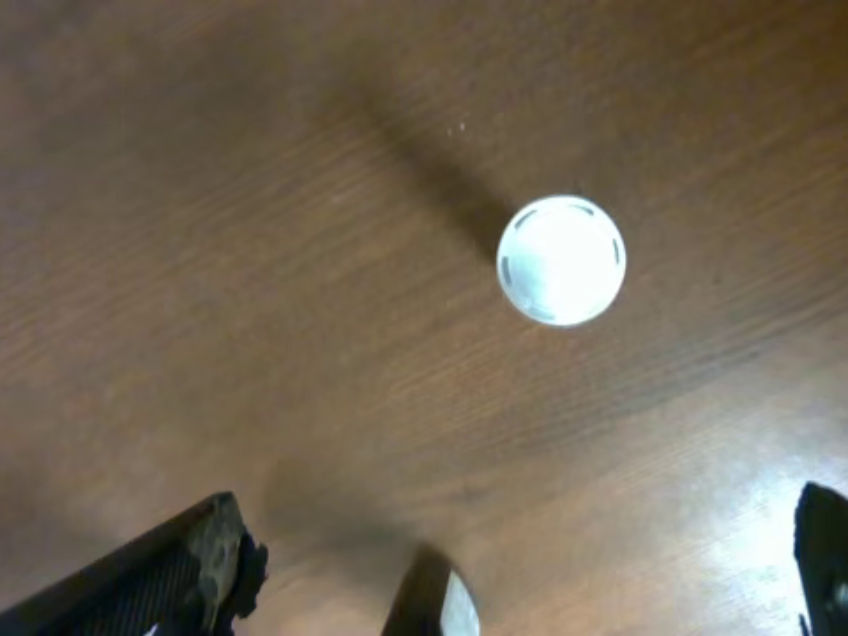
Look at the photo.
Operator: Relative to my fingertips, how far to the side is the white cap? Tell me briefly.
Robot: Just about 0.016 m right.
Operator: Which way, up or down in the wrist camera picture, should the jaws move so they point straight at the white cap? Answer in a sentence.
Robot: Go up to aim at the white cap.
Operator: How far should I advance the hand so its fingertips are level with the white cap? Tell me briefly.
Robot: Around 0.074 m to go.
